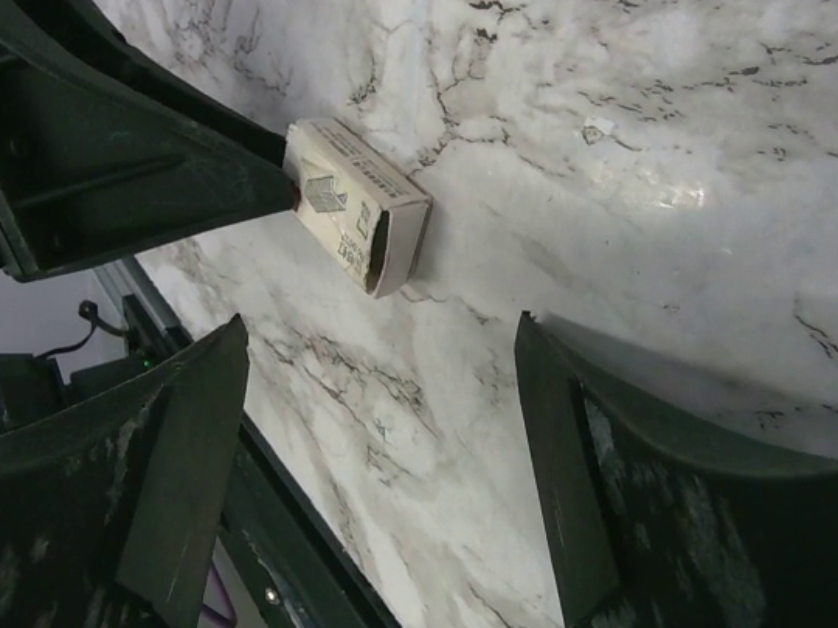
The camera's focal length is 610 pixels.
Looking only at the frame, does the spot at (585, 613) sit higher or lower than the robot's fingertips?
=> lower
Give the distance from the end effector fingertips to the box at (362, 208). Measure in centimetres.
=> 4.1 centimetres
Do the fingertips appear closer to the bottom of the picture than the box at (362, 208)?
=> yes
